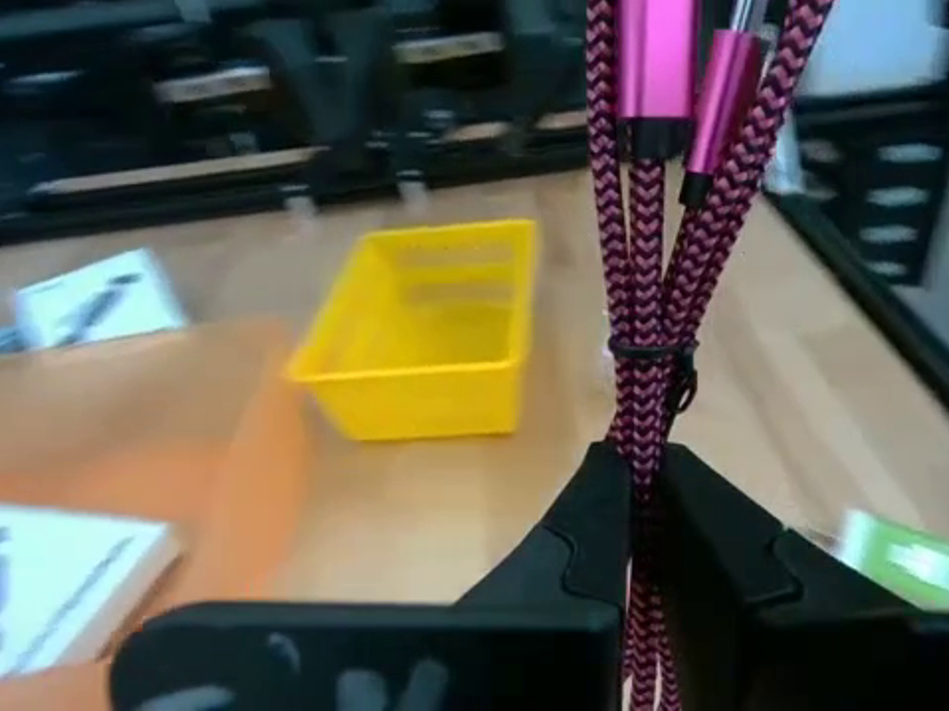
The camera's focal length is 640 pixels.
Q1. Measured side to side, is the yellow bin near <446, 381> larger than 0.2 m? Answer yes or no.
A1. no

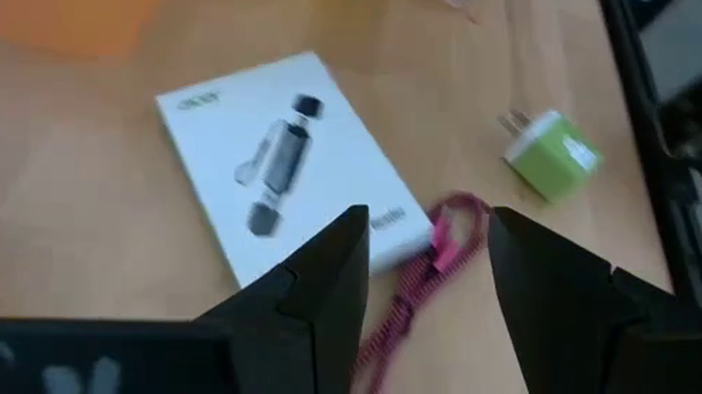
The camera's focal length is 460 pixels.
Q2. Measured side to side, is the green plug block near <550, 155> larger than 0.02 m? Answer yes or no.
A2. yes

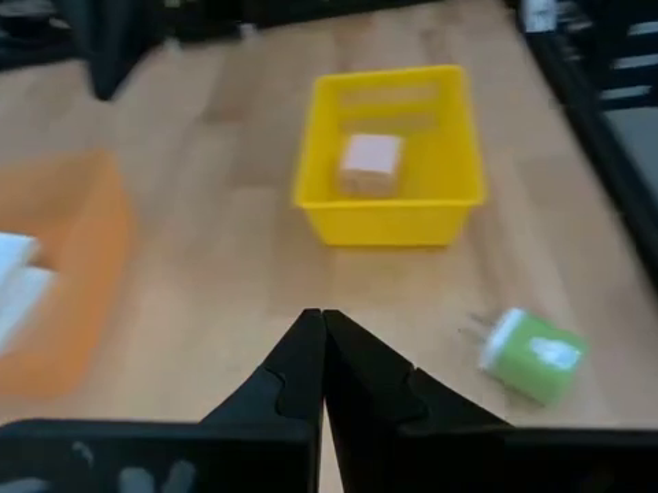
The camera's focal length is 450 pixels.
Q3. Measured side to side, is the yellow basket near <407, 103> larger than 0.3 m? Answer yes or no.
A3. no

